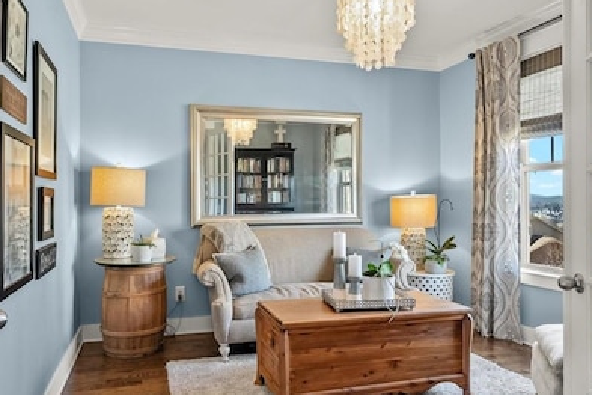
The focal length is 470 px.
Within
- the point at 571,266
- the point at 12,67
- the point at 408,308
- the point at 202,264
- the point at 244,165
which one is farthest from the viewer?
the point at 244,165

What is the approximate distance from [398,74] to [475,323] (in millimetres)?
2463

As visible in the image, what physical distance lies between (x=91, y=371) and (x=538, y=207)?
359 cm

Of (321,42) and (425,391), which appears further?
(321,42)

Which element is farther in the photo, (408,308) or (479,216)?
(479,216)

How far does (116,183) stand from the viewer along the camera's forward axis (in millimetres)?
3427

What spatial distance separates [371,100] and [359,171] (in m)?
0.72

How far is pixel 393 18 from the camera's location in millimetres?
2585

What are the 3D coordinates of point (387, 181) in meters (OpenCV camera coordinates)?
(0.91, -0.16, 4.73)

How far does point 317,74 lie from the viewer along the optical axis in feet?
14.8

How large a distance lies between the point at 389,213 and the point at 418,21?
178 cm

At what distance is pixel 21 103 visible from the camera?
2.04 metres

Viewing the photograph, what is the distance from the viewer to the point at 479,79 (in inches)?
166

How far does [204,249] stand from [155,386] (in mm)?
1257

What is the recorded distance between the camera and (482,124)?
4.14 meters

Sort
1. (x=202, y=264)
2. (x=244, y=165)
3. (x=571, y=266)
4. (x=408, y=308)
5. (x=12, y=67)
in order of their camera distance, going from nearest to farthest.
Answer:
(x=571, y=266) → (x=12, y=67) → (x=408, y=308) → (x=202, y=264) → (x=244, y=165)

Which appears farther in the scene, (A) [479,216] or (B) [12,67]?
(A) [479,216]

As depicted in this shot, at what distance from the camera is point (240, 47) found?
13.8ft

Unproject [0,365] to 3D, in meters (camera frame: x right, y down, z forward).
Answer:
(-1.08, 0.62, 1.65)

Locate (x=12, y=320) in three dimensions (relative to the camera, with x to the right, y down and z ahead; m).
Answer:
(-1.14, 0.49, 1.81)

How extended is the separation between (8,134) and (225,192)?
245 centimetres

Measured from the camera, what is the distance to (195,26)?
3873 millimetres

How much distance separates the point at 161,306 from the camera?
348cm
